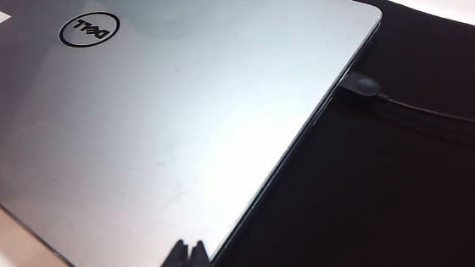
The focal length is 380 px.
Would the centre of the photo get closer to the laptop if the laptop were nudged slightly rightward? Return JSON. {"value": "yes"}
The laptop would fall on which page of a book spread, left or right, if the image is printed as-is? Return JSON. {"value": "left"}
